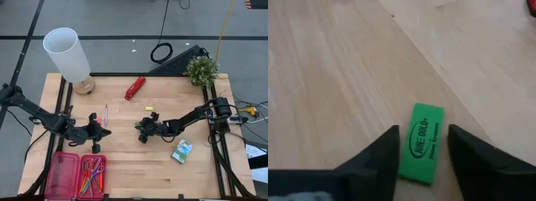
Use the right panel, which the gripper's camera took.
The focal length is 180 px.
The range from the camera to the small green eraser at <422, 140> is 9.7 centimeters.
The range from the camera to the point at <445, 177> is 9.1 centimeters.
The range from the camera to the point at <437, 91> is 11.8 centimeters.
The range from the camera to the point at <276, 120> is 10.7 centimeters.
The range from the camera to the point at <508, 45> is 14.2 centimeters.
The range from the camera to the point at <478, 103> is 11.3 centimeters.
